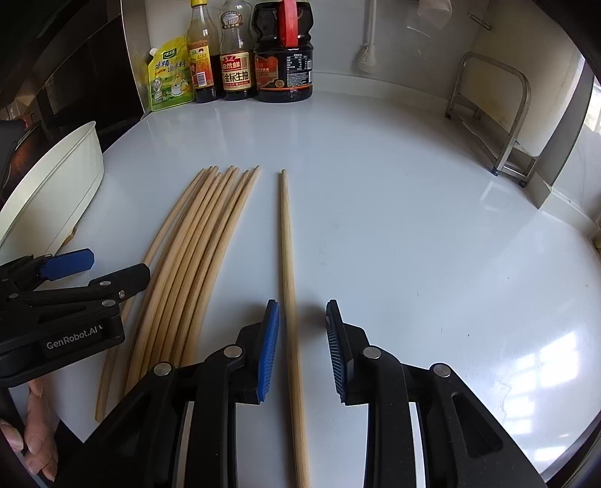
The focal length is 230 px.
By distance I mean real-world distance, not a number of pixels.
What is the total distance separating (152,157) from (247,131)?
134 millimetres

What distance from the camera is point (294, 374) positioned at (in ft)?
0.359

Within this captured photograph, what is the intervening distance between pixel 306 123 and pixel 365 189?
15.0 cm

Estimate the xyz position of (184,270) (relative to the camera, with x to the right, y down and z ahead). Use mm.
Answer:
(-78, 9, 141)

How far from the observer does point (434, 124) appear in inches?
12.22

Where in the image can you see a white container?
(78, 164)

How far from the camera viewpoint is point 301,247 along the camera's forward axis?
0.157m

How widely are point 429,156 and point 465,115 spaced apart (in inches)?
10.23

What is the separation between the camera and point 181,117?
12.73 inches

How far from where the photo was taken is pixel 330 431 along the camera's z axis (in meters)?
0.092

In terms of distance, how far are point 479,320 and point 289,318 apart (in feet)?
0.434

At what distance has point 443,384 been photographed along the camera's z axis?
56mm

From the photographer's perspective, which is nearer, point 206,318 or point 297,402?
point 297,402

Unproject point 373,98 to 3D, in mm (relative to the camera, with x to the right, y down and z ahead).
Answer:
(142, -312, 363)

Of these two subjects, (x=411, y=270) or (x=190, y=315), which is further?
(x=411, y=270)

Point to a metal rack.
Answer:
[500,112]

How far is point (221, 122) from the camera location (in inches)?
11.28

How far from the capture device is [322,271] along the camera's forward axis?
0.146m

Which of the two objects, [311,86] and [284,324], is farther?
[311,86]

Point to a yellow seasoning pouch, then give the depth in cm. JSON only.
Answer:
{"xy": [169, 79], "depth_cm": 33.4}
